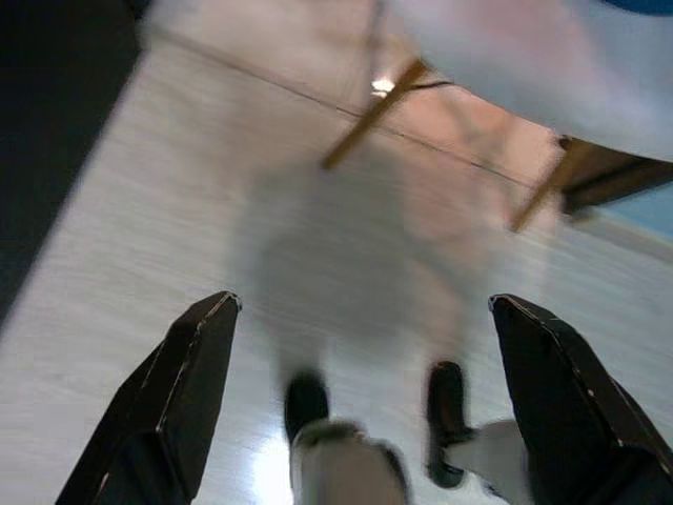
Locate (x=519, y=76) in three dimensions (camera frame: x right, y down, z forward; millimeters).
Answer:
(113, -109, 266)

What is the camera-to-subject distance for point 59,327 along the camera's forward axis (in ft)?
1.94

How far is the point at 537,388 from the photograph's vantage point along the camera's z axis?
0.09 m

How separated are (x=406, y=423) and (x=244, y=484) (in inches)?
9.49

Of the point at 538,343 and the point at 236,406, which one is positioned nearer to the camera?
the point at 538,343

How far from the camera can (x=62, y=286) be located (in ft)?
1.97

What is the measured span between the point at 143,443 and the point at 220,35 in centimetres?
81.1

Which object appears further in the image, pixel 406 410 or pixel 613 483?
pixel 406 410

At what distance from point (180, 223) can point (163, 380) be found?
1.966 ft

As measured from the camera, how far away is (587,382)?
7.4 cm

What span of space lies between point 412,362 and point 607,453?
1.972ft

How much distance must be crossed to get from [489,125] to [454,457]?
566 millimetres

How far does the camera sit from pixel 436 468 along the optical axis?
60.7 cm

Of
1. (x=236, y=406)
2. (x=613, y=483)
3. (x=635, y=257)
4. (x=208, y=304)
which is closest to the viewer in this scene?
(x=613, y=483)

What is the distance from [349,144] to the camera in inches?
25.44

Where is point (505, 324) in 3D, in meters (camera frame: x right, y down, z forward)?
(0.041, 0.018, 0.104)

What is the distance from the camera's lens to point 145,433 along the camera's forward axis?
0.213ft

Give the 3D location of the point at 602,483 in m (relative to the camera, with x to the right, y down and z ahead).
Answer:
(0.043, 0.038, 0.070)

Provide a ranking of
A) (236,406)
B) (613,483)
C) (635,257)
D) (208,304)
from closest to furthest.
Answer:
(613,483), (208,304), (236,406), (635,257)

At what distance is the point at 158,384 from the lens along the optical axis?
0.238ft

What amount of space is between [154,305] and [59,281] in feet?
0.45

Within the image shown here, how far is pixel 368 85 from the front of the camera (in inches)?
28.86

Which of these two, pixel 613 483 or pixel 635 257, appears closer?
pixel 613 483
